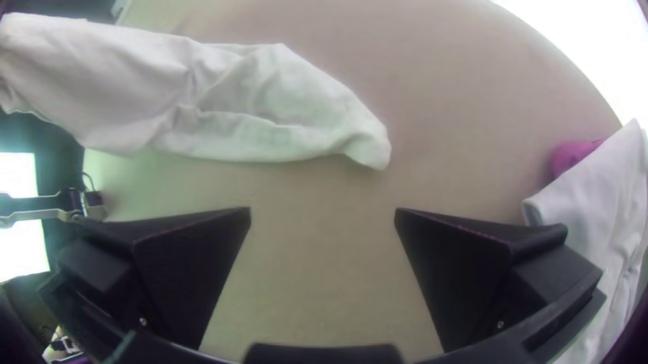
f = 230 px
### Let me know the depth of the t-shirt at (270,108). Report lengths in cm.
21.7 cm

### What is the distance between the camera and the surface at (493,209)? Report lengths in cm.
16.6 cm

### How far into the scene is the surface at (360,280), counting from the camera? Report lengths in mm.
200 mm

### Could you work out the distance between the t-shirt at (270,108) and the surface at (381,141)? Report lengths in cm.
10.9 cm

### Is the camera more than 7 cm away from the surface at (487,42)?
yes

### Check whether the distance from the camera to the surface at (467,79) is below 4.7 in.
no

